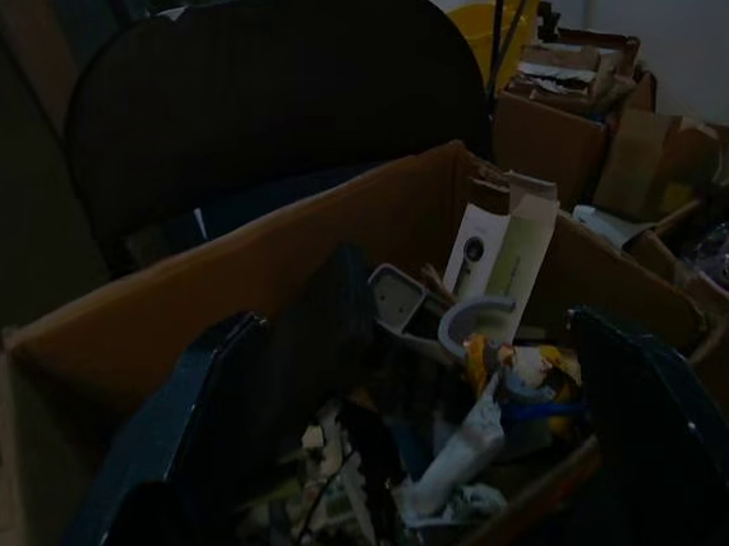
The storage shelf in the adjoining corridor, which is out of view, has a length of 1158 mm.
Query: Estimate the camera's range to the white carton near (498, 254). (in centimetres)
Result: 49.1
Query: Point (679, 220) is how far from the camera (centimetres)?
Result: 77.6
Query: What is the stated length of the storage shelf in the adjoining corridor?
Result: 1158 mm
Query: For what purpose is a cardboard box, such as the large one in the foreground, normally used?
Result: It is normally used for storing or transporting goods.
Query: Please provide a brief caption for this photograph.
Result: Assorted clutter in a dim room
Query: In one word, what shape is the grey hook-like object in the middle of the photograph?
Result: Curved
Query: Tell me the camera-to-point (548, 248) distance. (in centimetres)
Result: 48.7
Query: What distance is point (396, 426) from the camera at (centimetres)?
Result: 43.5
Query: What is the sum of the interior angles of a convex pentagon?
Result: The interior angles of a convex pentagon sum to 540 degrees.
